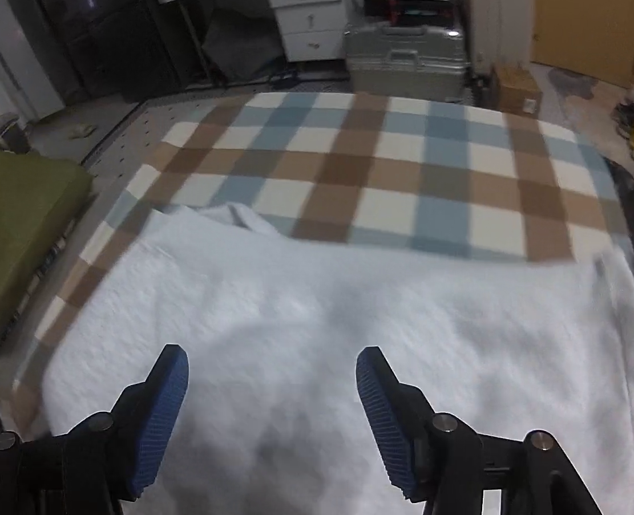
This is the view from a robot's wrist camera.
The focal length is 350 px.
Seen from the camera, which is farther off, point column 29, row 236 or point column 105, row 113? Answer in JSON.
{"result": "point column 105, row 113"}
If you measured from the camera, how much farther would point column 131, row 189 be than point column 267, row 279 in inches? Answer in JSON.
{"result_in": 6.9}
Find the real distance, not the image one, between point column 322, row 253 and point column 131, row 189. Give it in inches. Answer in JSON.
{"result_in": 13.7}
